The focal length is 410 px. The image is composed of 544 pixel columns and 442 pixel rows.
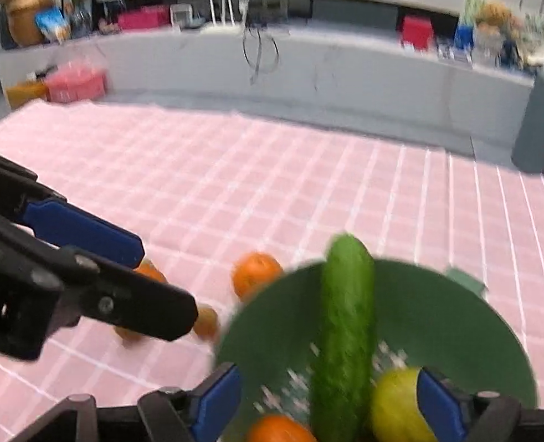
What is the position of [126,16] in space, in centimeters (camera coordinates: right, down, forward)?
(-81.4, -111.7, 195.8)

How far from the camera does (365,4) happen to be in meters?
1.720

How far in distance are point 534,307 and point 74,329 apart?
444 millimetres

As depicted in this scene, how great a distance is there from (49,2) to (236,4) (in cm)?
125.9

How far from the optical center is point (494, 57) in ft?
4.977

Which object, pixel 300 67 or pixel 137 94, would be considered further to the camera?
pixel 137 94

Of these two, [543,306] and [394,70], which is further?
[394,70]

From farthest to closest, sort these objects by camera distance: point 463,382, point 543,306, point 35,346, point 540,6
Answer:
point 540,6, point 543,306, point 463,382, point 35,346

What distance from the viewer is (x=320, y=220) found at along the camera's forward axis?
0.460 metres

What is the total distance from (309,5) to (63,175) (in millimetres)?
1643

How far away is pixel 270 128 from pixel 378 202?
0.796ft

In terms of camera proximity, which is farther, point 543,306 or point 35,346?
point 543,306

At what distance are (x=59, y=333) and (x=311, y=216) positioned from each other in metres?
0.293

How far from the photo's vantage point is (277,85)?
179.3 cm

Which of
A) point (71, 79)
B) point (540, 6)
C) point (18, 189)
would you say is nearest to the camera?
point (18, 189)

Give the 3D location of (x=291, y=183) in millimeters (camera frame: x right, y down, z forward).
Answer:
(23, -47, 520)

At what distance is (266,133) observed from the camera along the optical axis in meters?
0.641

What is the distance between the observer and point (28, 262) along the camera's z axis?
8.5 cm

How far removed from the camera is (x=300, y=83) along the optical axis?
69.28 inches

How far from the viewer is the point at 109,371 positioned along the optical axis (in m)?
0.304

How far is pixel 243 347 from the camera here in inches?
10.10

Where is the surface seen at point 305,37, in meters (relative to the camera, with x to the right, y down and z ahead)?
(0.119, -0.784, 1.645)

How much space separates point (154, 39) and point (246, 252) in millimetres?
1781
